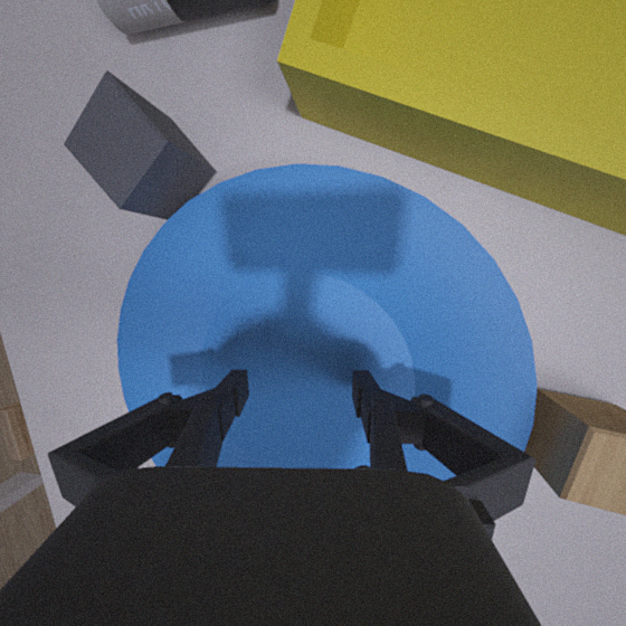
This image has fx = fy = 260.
- The point at [47, 442] — depth?
- 18.1 centimeters
- The plate near [323, 313] — depth?
- 11.9 centimeters
- The block near [580, 449] — depth?
- 8.5 centimeters
- The point at [601, 107] — depth?
- 8.7 centimeters
- The point at [409, 446] — depth?
- 12.0 centimeters
- The point at [505, 296] — depth?
- 9.3 centimeters
- How far does the point at [230, 65] lie from the point of view of this shot?
- 11.2 centimeters
